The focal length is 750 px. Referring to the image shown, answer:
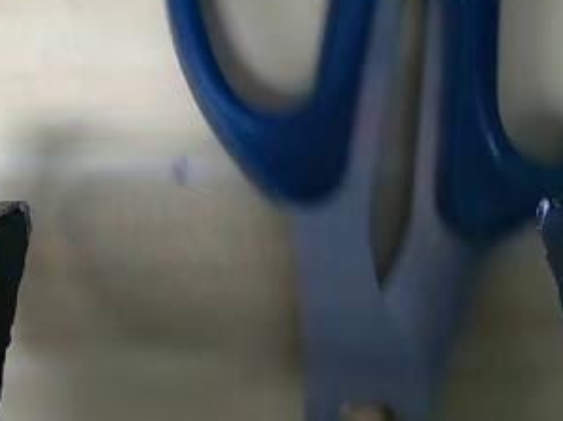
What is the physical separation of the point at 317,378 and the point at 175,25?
0.055 m

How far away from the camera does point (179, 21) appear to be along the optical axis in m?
0.110

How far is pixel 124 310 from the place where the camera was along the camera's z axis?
0.106 metres

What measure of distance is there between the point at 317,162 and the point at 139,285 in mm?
31

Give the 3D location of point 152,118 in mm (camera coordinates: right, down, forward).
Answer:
(-19, -14, 111)

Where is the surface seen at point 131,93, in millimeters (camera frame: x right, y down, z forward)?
(-23, -18, 111)

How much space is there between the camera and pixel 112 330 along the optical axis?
105mm

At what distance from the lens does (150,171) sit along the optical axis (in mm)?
110

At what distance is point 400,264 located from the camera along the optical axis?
0.355 feet

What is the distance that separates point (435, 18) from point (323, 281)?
4.3cm

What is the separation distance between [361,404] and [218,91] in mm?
48

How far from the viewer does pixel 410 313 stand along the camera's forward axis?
0.107m

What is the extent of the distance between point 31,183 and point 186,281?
27 mm

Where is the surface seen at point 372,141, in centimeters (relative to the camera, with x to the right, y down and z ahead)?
(1.3, -1.0, 10.9)

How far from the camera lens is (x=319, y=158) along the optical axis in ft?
0.354

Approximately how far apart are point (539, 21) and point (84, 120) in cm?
7.3

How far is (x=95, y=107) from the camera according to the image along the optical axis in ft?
0.362

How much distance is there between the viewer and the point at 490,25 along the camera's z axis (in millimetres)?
114
